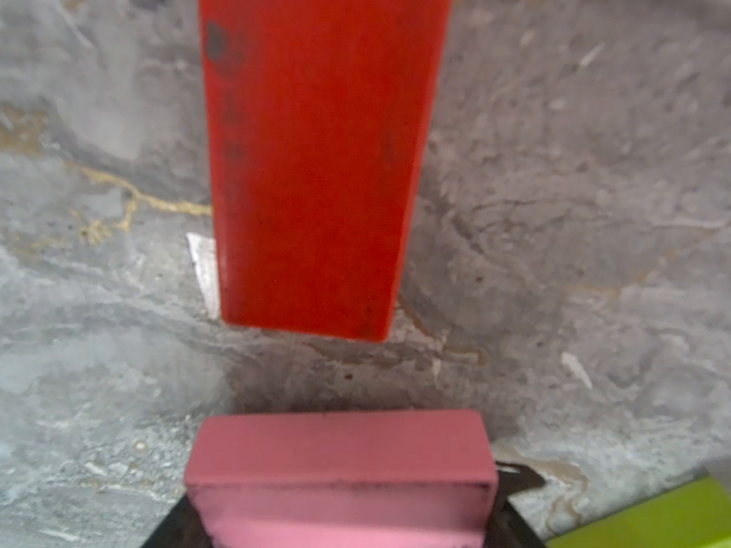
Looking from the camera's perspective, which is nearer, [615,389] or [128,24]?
[128,24]

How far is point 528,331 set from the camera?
86 millimetres

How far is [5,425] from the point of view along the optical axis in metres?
0.092

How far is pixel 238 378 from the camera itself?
0.088m

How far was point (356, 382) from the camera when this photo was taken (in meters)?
0.090

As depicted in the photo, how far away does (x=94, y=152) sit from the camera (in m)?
0.063

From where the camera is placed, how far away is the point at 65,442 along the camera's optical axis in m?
0.095

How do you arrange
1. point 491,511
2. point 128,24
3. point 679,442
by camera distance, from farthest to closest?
point 679,442, point 491,511, point 128,24

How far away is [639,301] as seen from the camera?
8.3 centimetres

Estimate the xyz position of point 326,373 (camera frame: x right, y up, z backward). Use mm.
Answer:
(-9, -21, -88)

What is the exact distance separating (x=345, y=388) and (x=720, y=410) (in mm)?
92

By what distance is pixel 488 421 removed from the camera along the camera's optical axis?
0.098m

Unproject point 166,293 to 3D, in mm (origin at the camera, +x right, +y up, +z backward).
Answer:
(-40, -4, -77)

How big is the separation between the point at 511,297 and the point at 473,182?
25 millimetres

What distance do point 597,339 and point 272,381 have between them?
0.073 metres

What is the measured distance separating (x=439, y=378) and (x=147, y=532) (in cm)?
10.2

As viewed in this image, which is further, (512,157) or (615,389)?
(615,389)

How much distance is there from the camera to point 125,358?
0.084 metres

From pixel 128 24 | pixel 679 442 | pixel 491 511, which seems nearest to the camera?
pixel 128 24

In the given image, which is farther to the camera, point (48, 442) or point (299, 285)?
point (48, 442)

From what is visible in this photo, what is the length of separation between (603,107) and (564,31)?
13mm

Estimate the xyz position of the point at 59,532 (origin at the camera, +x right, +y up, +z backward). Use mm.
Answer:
(-94, -74, -114)

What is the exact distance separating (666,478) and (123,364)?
0.144 metres
